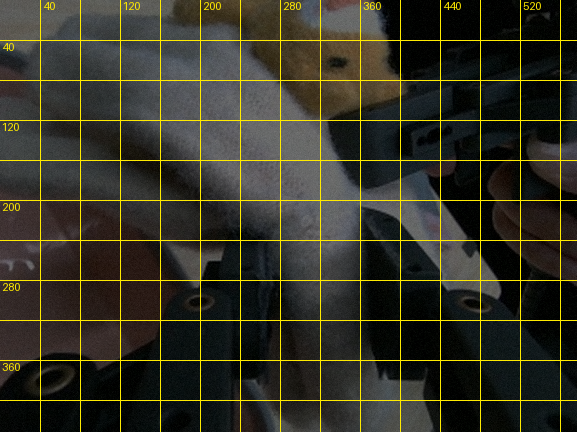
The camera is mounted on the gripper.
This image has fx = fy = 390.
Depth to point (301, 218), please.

8.4 cm

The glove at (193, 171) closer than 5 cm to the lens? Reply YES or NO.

NO

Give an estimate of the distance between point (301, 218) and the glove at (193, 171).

2.5 cm

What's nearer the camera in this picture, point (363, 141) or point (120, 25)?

point (120, 25)

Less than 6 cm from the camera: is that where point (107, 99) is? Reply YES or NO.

NO

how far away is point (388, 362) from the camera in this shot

8.0 cm

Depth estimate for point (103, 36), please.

9.7 cm

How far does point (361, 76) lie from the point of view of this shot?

12.2 cm

